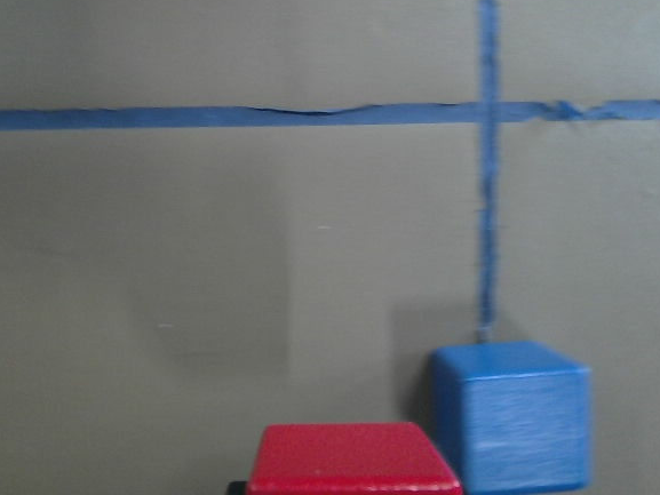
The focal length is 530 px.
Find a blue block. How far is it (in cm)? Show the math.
Location: (513, 400)
Edges: (436, 421), (589, 414)
Span in the image = √((589 − 436)² + (421 − 414)²) = 153 px
Physical span ≈ 6.5 cm
Distance from the camera = focal length × physical span / span in the image = 530 × 6.5 / 153 = 22.5 cm
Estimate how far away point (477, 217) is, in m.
0.260
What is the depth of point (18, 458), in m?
0.253
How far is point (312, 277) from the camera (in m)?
0.257
